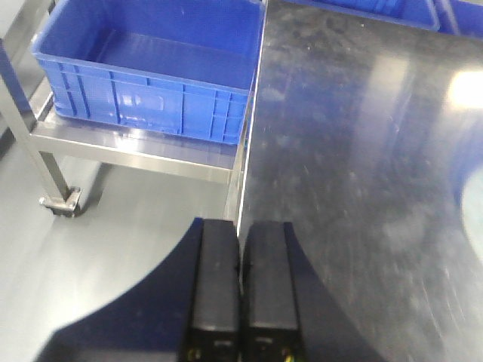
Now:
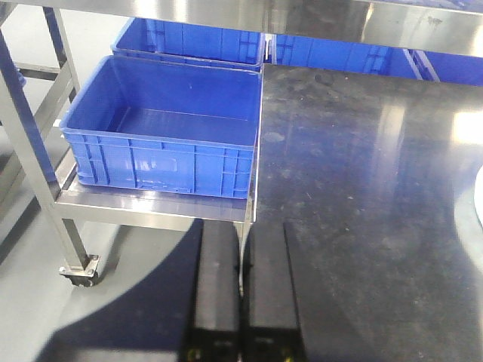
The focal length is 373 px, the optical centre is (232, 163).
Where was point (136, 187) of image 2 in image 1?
[119, 123]
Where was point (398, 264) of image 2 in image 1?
[397, 256]
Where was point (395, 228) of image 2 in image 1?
[398, 214]
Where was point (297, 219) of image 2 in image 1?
[291, 198]
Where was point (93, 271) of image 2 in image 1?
[74, 203]
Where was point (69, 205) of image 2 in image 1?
[46, 138]
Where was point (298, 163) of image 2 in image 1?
[298, 128]
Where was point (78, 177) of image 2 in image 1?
[55, 108]
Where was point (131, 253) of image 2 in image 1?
[115, 186]
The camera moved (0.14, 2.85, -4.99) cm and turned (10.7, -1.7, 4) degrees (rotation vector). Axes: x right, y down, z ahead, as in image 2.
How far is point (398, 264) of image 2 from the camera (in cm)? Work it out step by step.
Same point in image 1: (397, 256)
Lens distortion: small
Without the rotation = (397, 256) rotated by (-10.7, 1.7, -4) degrees = (431, 323)
Parallax in y = 323 - 264 = 59 px
Pixels from centre = 323 - 163 = 160 px
Depth = (focal length · move down - pixels from centre · move ahead) / parallax = (373 · 2.85 - 160 · (-4.99)) / 59 = (1063.05 - (-798.4)) / 59 = 1861.45 / 59 = 31.6 cm
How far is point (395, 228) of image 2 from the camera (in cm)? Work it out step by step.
Same point in image 1: (398, 214)
Lens distortion: small
Without the rotation = (398, 214) rotated by (-10.7, 1.7, -4) degrees = (425, 276)
Parallax in y = 276 - 228 = 48 px
Pixels from centre = 276 - 163 = 113 px
Depth = (focal length · move down - pixels from centre · move ahead) / parallax = (373 · 2.85 - 113 · (-4.99)) / 48 = (1063.05 - (-563.87)) / 48 = 1626.92 / 48 = 33.9 cm
